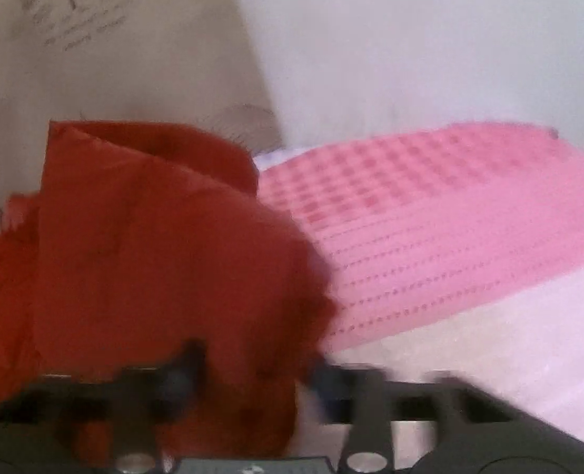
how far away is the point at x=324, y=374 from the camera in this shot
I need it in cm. 10.0 centimetres
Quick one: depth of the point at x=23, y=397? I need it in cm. 6.7 centimetres
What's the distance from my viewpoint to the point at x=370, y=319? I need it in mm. 184 millimetres
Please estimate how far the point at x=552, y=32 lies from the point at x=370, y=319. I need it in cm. 41.0 centimetres
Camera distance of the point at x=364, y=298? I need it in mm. 198 millimetres
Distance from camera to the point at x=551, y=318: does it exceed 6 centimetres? Yes
